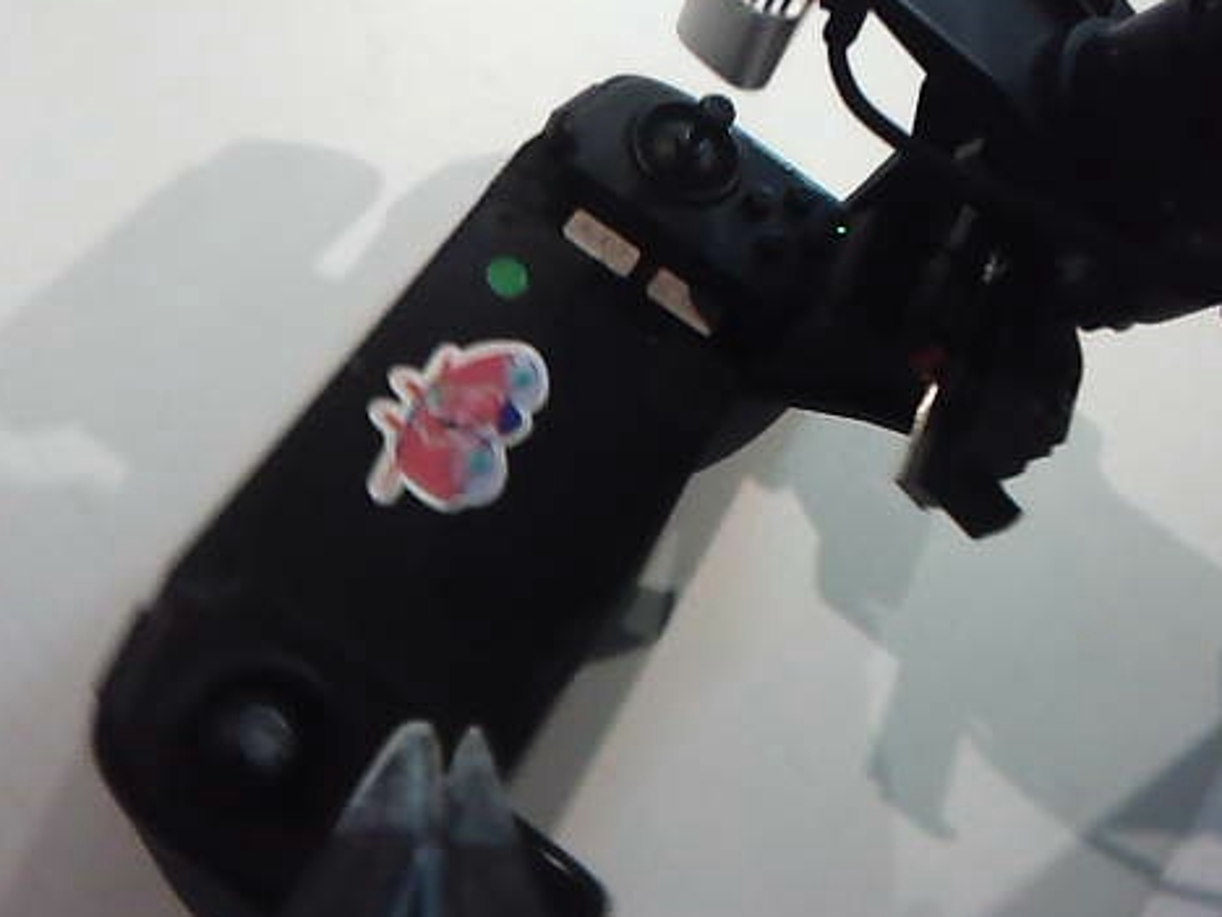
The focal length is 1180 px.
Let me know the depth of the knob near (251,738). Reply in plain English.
21.6 centimetres.

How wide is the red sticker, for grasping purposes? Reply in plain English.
About 3.6 centimetres, judging by the image.

